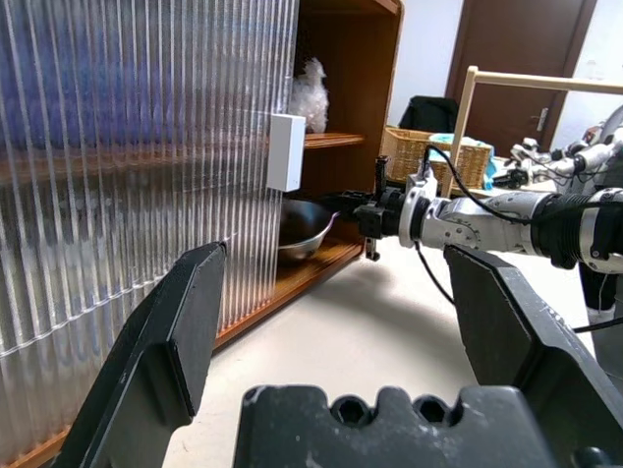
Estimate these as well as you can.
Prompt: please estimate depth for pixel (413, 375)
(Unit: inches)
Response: 12.0 inches.

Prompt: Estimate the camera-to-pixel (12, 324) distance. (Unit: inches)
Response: 7.3 inches.

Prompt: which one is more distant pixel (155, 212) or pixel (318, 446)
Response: Pixel (155, 212).

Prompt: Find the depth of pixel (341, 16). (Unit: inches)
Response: 19.2 inches.

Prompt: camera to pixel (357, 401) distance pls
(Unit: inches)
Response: 2.4 inches.

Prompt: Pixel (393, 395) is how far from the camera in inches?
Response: 2.4 inches.

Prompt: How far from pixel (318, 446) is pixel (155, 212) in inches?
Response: 8.6 inches.

